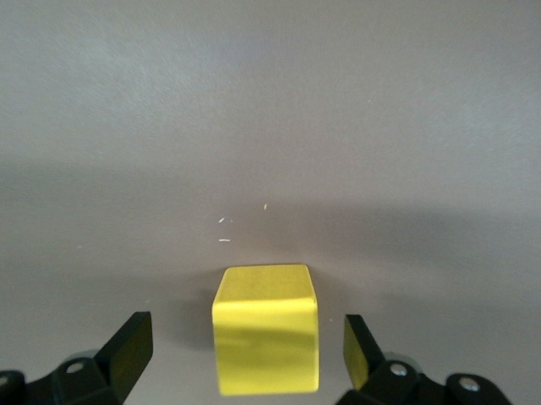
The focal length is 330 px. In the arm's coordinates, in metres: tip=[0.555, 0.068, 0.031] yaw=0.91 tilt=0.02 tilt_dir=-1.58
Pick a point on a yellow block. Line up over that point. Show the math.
Yellow block: pixel (265, 304)
Going straight down, the gripper lands at: (251, 322)
Error right in the image ≈ 0.009 m
Error up in the image ≈ 0.013 m
Image right, in the arm's axes = (cos(yaw), sin(yaw)) = (cos(0.91), sin(0.91)) = (0.614, 0.790)
Image up, in the arm's axes = (-sin(yaw), cos(yaw)) = (-0.790, 0.614)
Move = error right × image right + error up × image up = 0.009 × (0.614, 0.790) + 0.013 × (-0.790, 0.614) = (-0.005, 0.015) m
New position = tip + move = (0.555, 0.068) + (-0.005, 0.015) = (0.550, 0.083) m
Length of the move = √((-0.005)² + 0.015²) = 0.016 m
Lined up before moving (within 0.02 m)? 0.016 < 0.02, so yes
